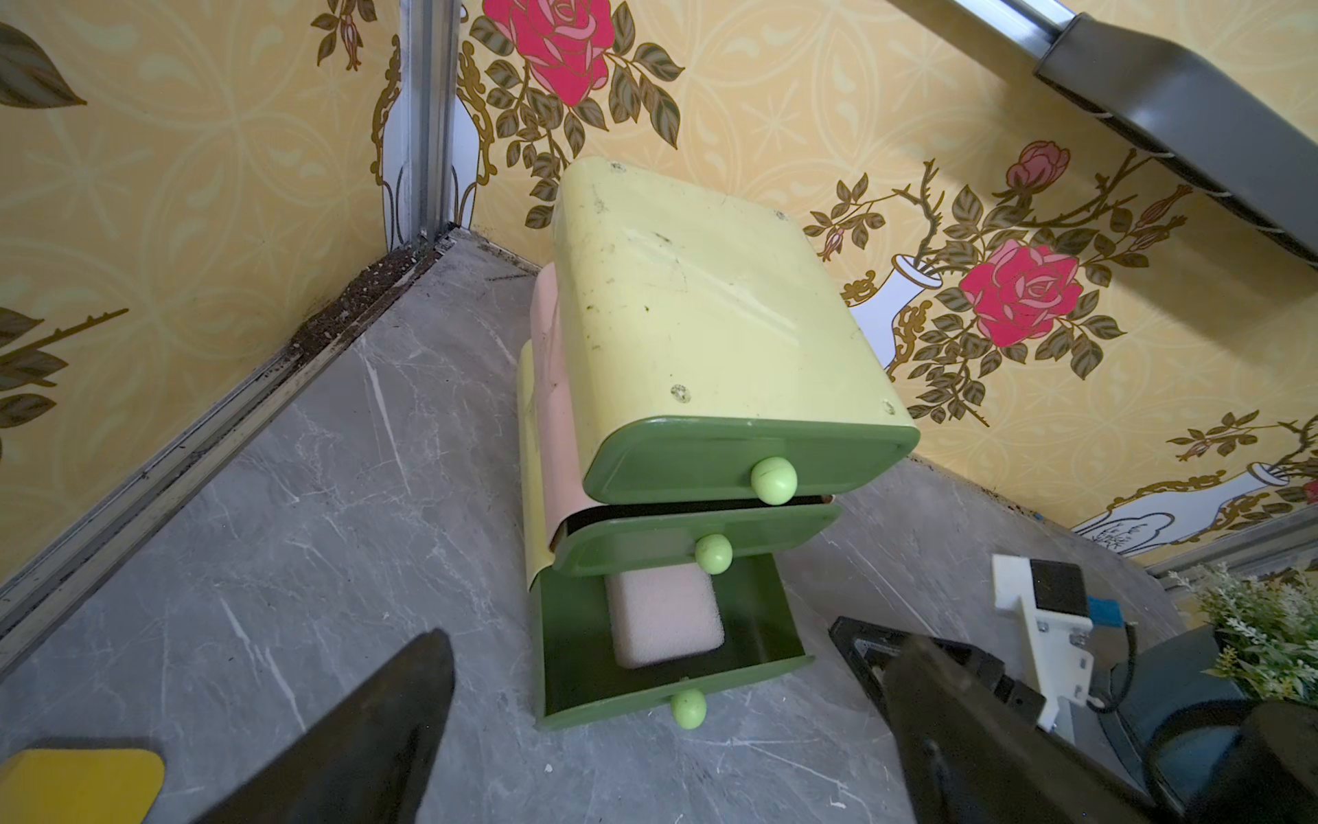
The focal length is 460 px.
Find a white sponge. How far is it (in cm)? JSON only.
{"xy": [666, 619], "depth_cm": 30.8}
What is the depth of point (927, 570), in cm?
52.4
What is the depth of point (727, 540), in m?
0.295
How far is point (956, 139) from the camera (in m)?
0.429
